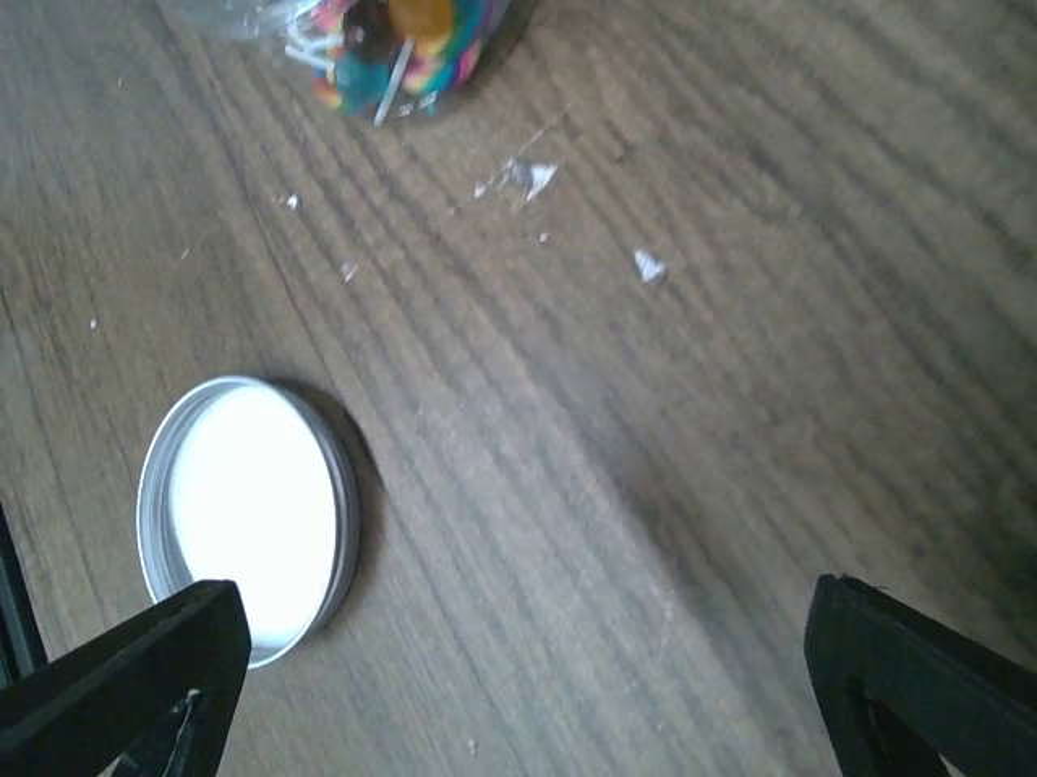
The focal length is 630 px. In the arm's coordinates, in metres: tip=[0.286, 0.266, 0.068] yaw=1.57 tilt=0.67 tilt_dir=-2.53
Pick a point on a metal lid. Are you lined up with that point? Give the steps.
Metal lid: at (247, 501)
Spot straight below the gripper: (624, 559)
Error right in the image ≈ -0.122 m
Error up in the image ≈ 0.009 m
Image right, in the arm's axes = (cos(yaw), sin(yaw)) = (cos(1.57), sin(1.57)) = (0.001, 1.000)
Image up, in the arm's axes = (-sin(yaw), cos(yaw)) = (-1.000, 0.001)
Move = error right × image right + error up × image up = -0.122 × (0.001, 1.000) + 0.009 × (-1.000, 0.001) = (-0.009, -0.122) m
New position = tip + move = (0.286, 0.266) + (-0.009, -0.122) = (0.277, 0.144) m
Distance to move = √((-0.009)² + (-0.122)²) = 0.122 m
Lined up (within 0.02 m)? 0.122 ≥ 0.02, so no
